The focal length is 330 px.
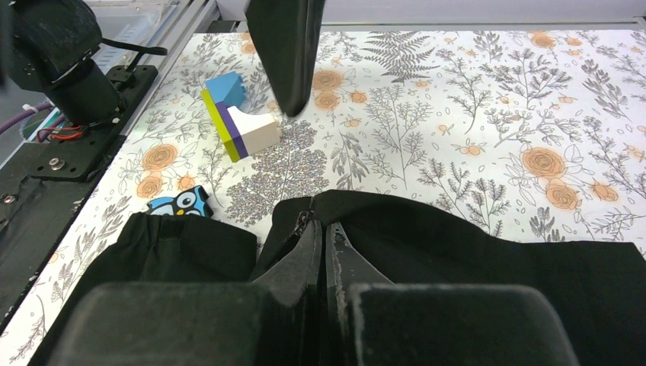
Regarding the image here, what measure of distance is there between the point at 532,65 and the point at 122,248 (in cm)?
49.3

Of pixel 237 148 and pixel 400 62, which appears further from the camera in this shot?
pixel 400 62

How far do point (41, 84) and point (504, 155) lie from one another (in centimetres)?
47.3

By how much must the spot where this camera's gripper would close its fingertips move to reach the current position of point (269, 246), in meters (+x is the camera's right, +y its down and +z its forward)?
(-0.047, 0.032, 0.127)

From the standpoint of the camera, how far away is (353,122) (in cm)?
37.7

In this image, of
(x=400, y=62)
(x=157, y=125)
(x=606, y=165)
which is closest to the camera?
(x=606, y=165)

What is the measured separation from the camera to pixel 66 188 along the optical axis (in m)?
0.349

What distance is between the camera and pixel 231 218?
0.313 meters

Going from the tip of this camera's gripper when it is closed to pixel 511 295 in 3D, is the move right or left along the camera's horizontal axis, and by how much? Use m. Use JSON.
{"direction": "right", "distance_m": 0.020}

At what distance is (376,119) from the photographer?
1.238 feet

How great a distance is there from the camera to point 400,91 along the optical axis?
15.85 inches

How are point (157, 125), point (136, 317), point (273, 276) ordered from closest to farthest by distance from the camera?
point (136, 317), point (273, 276), point (157, 125)

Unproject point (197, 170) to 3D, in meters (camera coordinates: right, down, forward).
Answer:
(-0.137, -0.017, 0.351)

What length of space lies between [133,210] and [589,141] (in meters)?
0.468

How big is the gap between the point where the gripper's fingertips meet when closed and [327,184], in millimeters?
179

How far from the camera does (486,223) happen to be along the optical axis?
291 millimetres

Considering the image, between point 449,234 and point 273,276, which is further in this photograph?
point 449,234

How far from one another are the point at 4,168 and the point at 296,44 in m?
0.436

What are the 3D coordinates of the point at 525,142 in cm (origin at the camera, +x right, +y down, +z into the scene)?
(20.7, -4.6, 34.0)

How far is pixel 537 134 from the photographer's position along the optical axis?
0.345 metres

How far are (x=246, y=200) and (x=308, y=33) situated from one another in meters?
0.229

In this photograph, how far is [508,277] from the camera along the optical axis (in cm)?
25.5

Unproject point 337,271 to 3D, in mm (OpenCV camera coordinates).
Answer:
(3, 22, 86)

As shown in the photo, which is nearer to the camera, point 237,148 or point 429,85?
point 237,148

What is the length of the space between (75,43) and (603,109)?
0.560 meters

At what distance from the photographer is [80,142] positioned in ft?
1.235

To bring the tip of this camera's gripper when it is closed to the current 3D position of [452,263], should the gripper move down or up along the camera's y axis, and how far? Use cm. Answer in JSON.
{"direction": "down", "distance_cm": 4.2}
